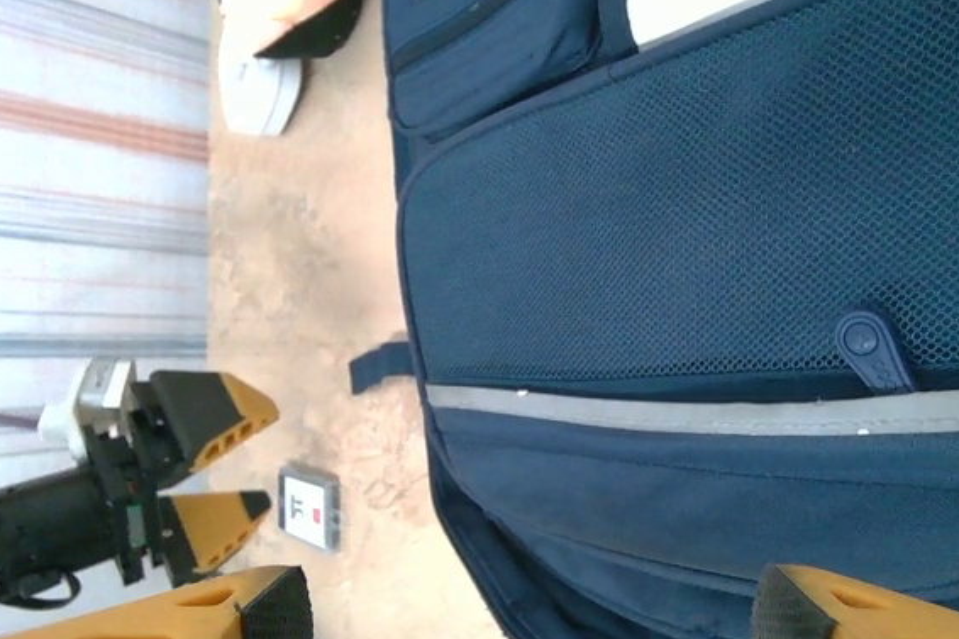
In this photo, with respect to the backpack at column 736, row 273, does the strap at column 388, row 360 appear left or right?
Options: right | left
left
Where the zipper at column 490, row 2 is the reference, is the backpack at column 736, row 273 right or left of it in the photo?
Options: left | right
right
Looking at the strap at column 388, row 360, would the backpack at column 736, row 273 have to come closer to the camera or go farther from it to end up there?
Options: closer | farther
farther
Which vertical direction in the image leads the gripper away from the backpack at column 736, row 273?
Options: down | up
down
